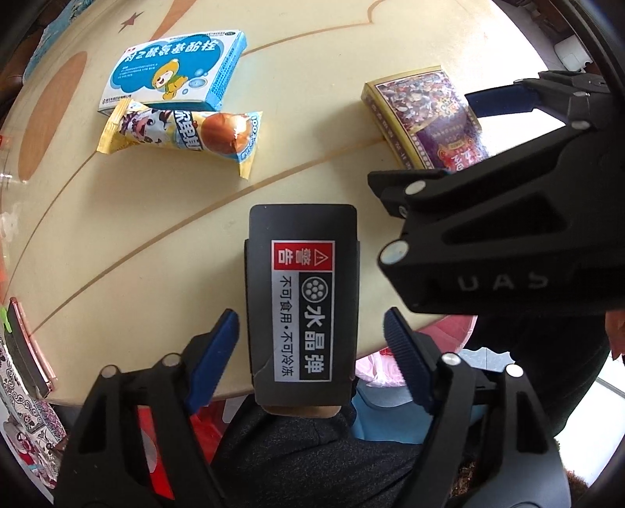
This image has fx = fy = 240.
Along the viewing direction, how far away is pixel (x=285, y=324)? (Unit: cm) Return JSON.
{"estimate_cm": 10.5}

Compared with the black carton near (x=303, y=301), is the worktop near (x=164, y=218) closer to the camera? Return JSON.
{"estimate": false}

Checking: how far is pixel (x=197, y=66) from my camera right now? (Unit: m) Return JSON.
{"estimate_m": 0.101}

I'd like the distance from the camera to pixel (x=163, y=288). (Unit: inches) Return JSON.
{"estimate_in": 5.3}

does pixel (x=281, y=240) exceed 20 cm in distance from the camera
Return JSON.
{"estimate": false}

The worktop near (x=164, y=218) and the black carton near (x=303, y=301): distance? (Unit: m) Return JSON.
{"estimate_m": 0.102}

